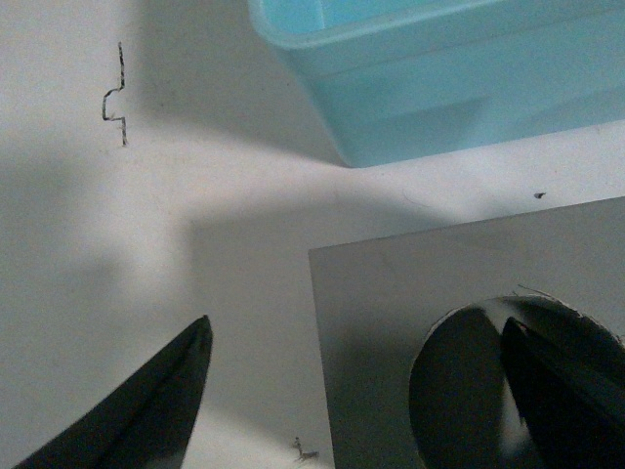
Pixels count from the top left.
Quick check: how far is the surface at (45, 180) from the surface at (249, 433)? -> 7.5 inches
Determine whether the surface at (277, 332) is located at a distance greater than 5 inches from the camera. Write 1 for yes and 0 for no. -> 1
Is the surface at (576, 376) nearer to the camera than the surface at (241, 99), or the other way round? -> the surface at (576, 376)
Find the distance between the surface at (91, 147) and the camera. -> 9.1 inches
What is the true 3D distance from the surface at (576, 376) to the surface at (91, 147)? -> 10.0 inches
